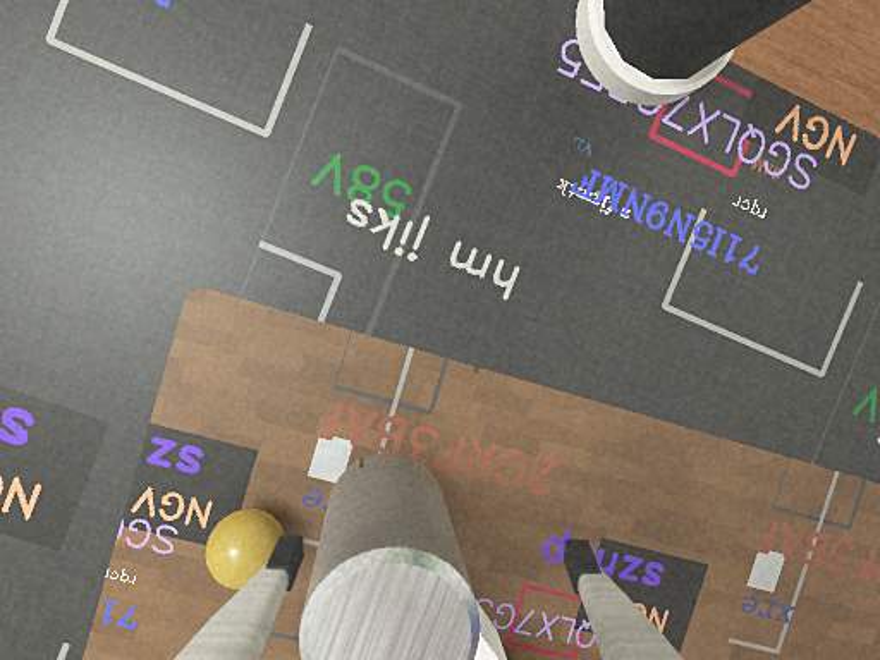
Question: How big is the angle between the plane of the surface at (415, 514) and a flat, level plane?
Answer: 90°

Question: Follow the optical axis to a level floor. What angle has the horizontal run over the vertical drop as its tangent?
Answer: 8°

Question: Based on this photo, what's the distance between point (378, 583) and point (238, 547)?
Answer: 0.112 metres

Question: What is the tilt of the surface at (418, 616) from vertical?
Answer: 90°

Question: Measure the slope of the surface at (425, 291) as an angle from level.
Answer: 0°

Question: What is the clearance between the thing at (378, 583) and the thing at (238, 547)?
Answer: 0.022 metres

